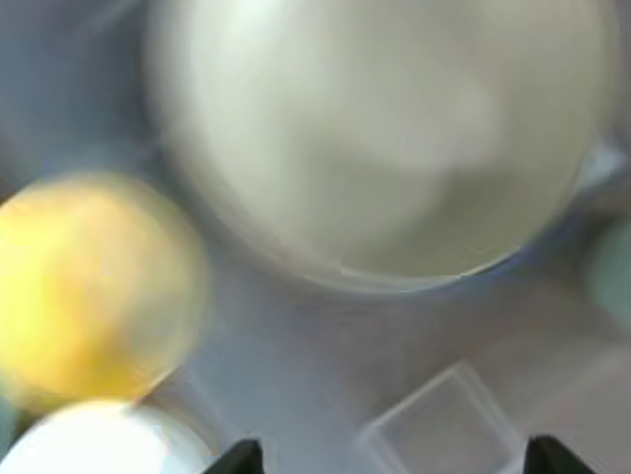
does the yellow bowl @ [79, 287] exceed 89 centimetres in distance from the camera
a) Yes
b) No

b

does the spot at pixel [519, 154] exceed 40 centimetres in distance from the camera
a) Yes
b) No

b

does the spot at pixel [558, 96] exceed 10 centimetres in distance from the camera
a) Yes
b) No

a

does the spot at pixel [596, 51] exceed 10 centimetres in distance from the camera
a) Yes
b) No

a

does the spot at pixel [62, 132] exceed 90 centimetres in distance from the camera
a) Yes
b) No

b

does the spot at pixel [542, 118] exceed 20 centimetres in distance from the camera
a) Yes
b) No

a

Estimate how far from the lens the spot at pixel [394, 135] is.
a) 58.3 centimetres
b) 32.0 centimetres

b

